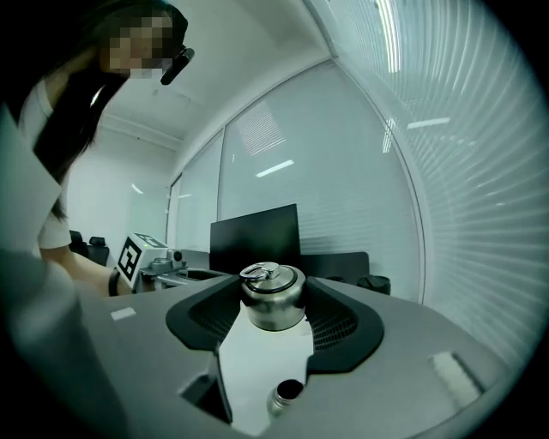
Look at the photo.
I'm wondering how far the lid at (272, 295) is from pixel (361, 239). Give it in cm. Leave out the unit.
=> 53.5
Please compute the straight-line distance between pixel (265, 113) and pixel (213, 225). Give it in cm. Leave out the unit.
=> 97.9
Between pixel (321, 122) and pixel (184, 249), how far is it (cm)? Leave out the unit.
=> 179.8
What's the camera's distance to pixel (213, 225) (cm)? Leave out the unit.
=> 79.3
hey which is further back, pixel (361, 239) or the lid at (272, 295)
=> pixel (361, 239)
Find the distance between pixel (271, 282) and the camera. Give it in cm. Leave out the unit.
=> 9.5
distance pixel (271, 282) and pixel (333, 297)
Give it in cm. Leave out the unit.
=> 4.7
depth from camera for pixel (333, 297)
Give it in cm. Leave out the unit.
=> 6.8
